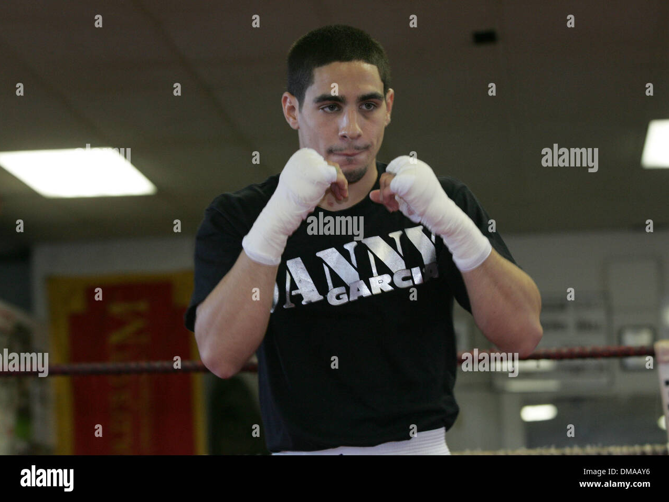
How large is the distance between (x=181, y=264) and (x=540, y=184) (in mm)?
2644

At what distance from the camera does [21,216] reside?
5.16 metres

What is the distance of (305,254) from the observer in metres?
1.30

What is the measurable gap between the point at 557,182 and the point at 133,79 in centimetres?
262

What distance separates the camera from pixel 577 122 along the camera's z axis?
153 inches

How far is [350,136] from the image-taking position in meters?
1.28

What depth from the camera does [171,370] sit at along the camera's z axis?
1.91 metres

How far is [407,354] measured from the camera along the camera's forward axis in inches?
48.1

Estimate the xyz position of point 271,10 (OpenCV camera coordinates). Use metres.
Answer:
(-0.24, -0.92, 2.96)

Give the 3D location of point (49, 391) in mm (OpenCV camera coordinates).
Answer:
(-1985, 980, 5397)

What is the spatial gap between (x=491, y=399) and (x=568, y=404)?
0.52 meters

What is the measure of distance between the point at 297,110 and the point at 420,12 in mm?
1741

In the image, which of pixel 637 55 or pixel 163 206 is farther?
pixel 163 206

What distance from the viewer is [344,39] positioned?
4.47 feet

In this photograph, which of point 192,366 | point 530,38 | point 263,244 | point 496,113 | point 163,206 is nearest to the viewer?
point 263,244

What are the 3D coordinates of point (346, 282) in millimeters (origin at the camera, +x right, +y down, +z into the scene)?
(19, 51, 1254)

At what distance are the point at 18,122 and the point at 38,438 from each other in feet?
7.99

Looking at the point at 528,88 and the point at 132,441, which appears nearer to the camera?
the point at 528,88

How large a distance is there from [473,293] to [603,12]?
2.16 m

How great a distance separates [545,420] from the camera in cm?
533

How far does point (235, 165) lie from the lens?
4454 mm

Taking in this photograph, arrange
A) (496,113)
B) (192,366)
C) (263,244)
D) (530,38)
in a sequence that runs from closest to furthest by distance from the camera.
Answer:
1. (263,244)
2. (192,366)
3. (530,38)
4. (496,113)

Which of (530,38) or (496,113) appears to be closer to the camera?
(530,38)
